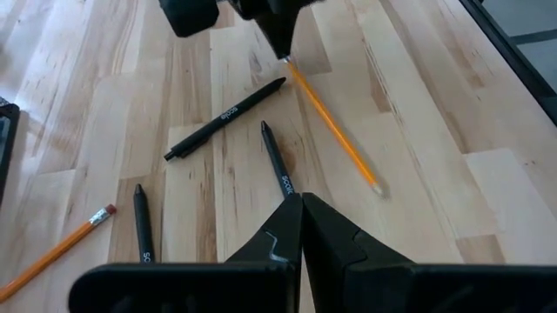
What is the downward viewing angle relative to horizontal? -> 61°
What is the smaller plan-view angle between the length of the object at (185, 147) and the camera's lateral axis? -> 41°
